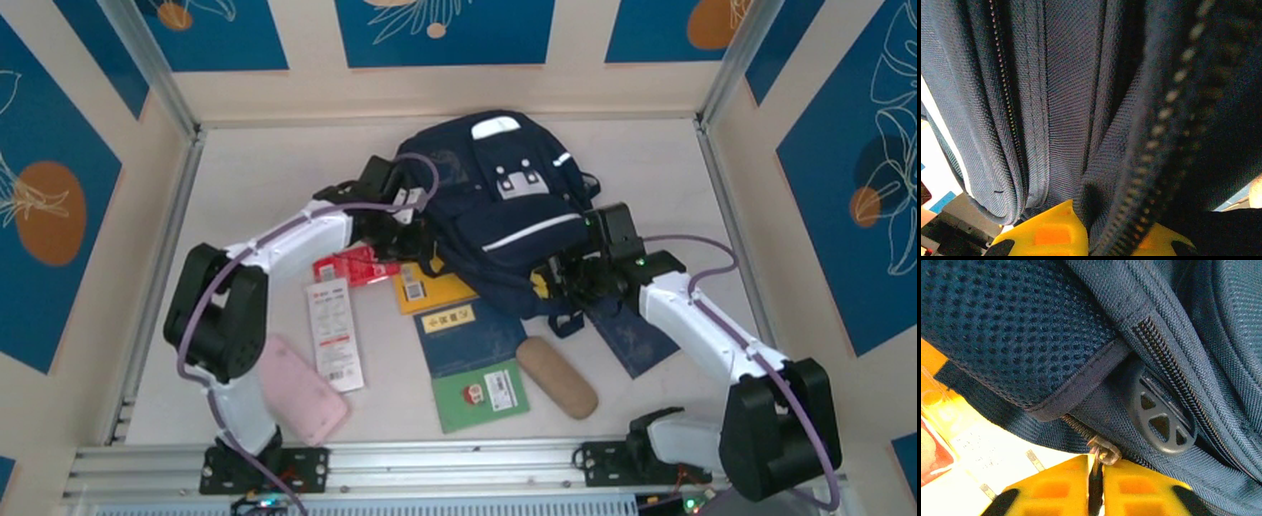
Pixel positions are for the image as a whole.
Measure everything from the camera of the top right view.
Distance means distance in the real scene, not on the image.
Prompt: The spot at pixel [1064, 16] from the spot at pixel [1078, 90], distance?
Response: roughly 0.022 meters

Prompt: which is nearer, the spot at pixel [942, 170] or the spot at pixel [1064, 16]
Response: the spot at pixel [1064, 16]

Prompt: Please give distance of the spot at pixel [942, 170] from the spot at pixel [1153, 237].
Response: roughly 0.857 meters

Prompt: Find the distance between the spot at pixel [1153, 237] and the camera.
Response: roughly 0.065 meters

